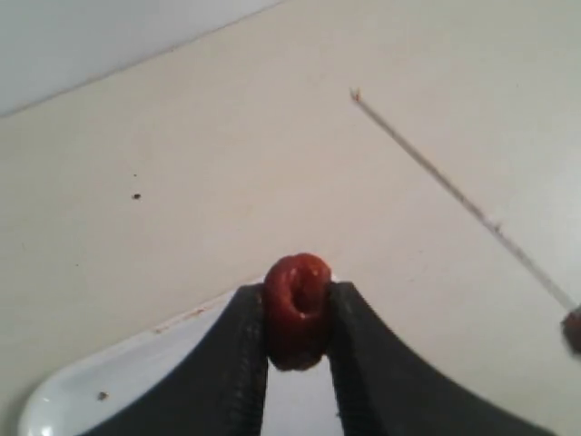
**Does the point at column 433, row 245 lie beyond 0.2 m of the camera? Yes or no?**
Yes.

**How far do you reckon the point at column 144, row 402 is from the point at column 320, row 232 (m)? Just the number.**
0.247

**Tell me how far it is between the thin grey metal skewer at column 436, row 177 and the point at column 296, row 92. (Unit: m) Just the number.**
0.127

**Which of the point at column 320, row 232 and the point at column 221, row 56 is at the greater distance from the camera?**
point at column 221, row 56

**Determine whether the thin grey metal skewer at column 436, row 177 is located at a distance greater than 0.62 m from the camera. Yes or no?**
No.

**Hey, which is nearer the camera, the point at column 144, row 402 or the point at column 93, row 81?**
point at column 144, row 402

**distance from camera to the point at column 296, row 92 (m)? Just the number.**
0.359

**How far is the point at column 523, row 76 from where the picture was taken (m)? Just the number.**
0.376

